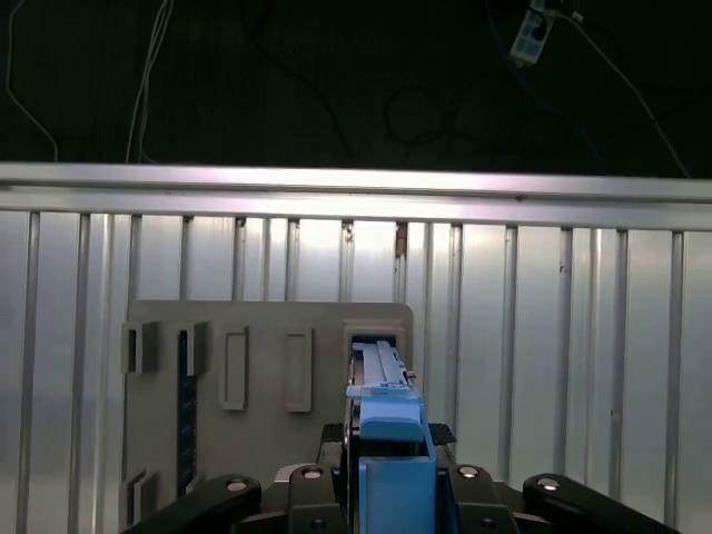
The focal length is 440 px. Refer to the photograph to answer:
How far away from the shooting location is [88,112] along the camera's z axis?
3.966 feet

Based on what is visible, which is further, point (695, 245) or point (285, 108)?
point (285, 108)

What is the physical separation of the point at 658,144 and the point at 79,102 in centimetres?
156.6

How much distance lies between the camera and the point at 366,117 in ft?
3.836

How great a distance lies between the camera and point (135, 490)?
0.971 ft

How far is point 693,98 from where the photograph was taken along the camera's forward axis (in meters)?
1.142

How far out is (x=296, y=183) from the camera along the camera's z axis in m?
0.326

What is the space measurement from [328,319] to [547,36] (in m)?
1.190

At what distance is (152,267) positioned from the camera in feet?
1.081

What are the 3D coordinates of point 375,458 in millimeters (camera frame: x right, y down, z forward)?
(6, 54, 127)

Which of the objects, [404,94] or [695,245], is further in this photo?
[404,94]

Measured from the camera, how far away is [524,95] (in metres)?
1.152

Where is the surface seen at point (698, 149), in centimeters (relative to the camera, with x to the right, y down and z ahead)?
(89.9, -32.4, 113.9)

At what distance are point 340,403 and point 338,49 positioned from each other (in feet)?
3.629

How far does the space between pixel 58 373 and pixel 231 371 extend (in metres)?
0.139

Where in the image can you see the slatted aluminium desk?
(556, 335)

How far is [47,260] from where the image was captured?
0.332m

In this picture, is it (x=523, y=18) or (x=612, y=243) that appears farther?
(x=523, y=18)
